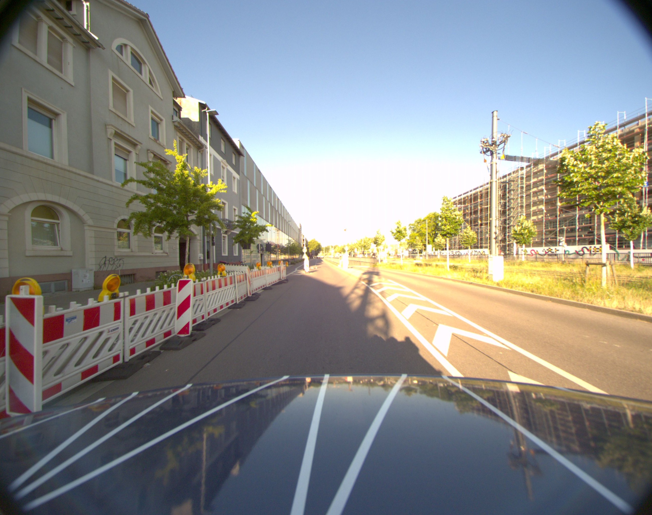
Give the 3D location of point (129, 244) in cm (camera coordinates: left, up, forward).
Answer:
(1092, 85, 1267)

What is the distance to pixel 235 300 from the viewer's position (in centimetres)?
726

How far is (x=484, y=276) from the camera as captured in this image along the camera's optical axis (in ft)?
41.3

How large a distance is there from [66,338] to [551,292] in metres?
11.6

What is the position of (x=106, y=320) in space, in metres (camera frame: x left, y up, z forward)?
(2.88, -0.78, 2.99)

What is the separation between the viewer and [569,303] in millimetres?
6575

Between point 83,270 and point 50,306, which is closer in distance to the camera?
point 50,306

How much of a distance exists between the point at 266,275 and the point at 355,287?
4.68m

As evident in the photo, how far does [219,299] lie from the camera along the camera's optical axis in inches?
248

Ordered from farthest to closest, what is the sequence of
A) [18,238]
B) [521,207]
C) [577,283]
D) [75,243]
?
[521,207]
[75,243]
[577,283]
[18,238]

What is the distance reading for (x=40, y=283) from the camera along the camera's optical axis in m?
8.56

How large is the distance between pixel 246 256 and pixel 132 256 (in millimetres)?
20625

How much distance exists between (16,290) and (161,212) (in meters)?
5.11

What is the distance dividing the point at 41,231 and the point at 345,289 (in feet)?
42.2

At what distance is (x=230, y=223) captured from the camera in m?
25.7

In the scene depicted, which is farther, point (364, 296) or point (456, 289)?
point (456, 289)

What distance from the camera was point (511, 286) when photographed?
965cm

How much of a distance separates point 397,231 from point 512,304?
70.3 feet

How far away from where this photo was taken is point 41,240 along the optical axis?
9142 millimetres

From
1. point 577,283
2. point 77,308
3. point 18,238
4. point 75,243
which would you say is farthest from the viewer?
point 75,243

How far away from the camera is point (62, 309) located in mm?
7348

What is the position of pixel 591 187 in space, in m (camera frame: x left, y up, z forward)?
(-9.99, 2.75, 8.67)

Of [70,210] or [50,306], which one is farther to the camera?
[70,210]
